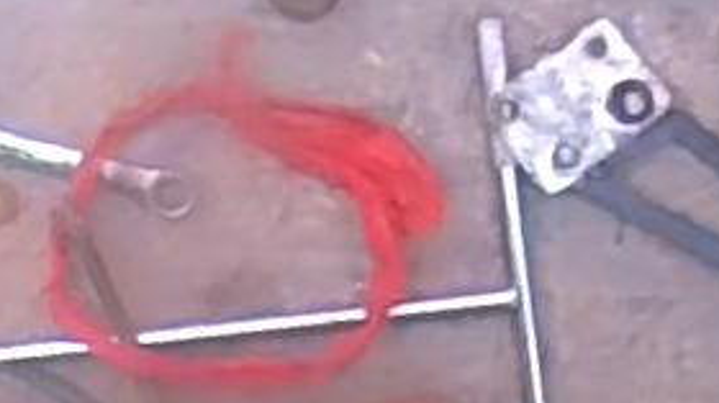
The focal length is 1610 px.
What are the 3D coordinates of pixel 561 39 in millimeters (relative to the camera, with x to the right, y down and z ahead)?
(65, -52, 525)

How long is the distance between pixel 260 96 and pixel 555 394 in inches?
5.45

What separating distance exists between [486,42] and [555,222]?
0.062 meters

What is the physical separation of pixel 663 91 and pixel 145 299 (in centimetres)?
18.2

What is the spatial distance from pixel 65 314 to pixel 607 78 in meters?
0.193

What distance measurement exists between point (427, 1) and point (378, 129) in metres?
0.046

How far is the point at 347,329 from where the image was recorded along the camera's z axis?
523 mm

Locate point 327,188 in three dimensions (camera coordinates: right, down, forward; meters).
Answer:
(-0.010, -0.004, 0.522)

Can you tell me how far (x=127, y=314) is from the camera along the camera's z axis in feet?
1.756

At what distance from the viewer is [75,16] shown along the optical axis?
1.740ft

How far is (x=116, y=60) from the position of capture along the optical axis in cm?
53.2

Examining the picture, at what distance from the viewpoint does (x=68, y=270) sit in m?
0.530

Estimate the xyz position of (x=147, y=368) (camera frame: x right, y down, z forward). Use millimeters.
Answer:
(-70, 55, 528)

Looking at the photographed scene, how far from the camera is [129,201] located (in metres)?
0.528

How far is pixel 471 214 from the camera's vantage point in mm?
532

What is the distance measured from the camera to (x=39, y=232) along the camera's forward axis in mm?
535

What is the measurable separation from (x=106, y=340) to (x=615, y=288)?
16.7 cm

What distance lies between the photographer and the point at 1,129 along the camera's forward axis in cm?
52.5
